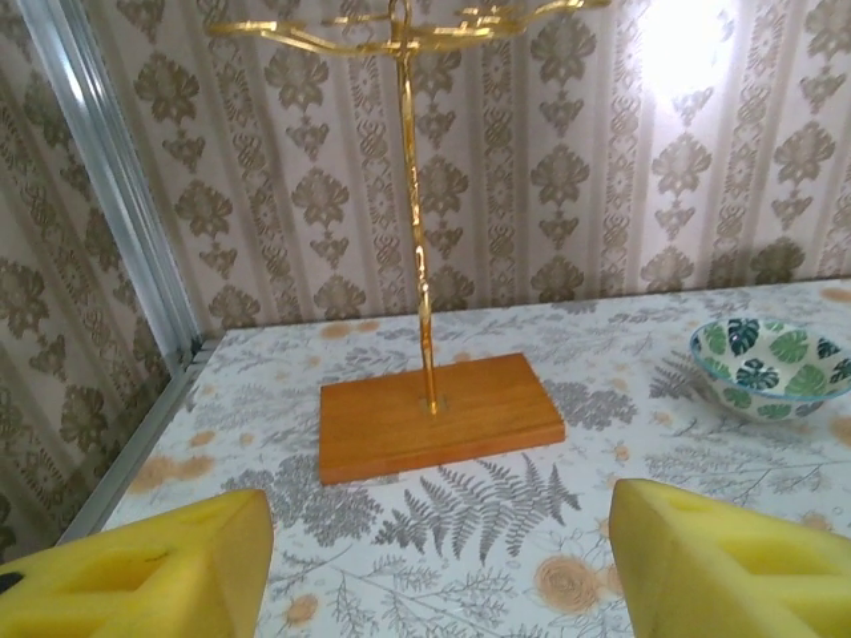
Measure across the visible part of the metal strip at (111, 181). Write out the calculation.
Physical size ≈ 5.4 cm
Opposite edges: (93, 189), (141, 170)
Size in the image = sqrt((141 - 93)^2 + (189 - 170)^2) = 52 px
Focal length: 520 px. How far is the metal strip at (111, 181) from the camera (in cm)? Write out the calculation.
Distance from the camera = focal length * physical size / size in the image = 520 * 5.4 / 52 = 54.0 cm
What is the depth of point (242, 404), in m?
0.542
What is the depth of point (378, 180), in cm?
60.6
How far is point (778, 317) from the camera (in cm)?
58.9
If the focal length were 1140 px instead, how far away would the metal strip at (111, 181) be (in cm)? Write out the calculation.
Distance from the camera = focal length * physical size / size in the image = 1140 * 5.4 / 52 = 118.4 cm
